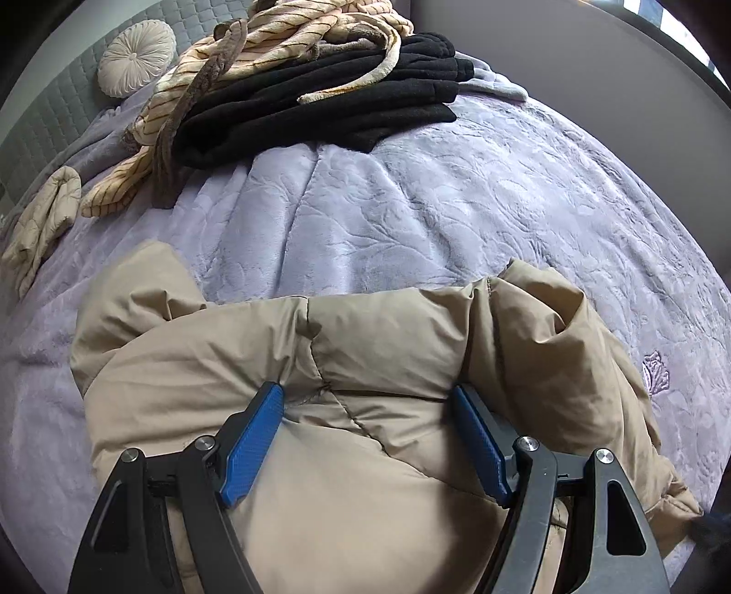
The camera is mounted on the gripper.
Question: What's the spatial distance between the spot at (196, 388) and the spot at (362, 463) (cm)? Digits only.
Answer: 7.9

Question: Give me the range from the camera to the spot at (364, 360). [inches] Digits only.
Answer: 4.3

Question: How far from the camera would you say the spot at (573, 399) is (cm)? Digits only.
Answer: 7.9

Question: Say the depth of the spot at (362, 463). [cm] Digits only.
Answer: 9.6

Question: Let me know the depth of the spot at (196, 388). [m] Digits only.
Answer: 0.106

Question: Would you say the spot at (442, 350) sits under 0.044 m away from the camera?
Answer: No.

